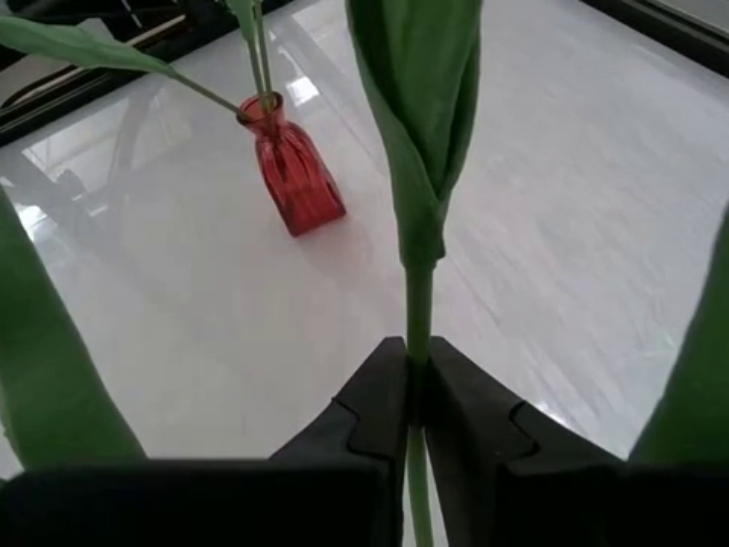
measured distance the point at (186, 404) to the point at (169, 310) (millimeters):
96
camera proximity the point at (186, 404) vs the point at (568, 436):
point at (568, 436)
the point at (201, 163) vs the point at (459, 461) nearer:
point at (459, 461)
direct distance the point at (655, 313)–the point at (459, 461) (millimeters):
288
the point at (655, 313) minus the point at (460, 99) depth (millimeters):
216
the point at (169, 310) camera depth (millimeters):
423
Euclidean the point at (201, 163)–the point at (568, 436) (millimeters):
538
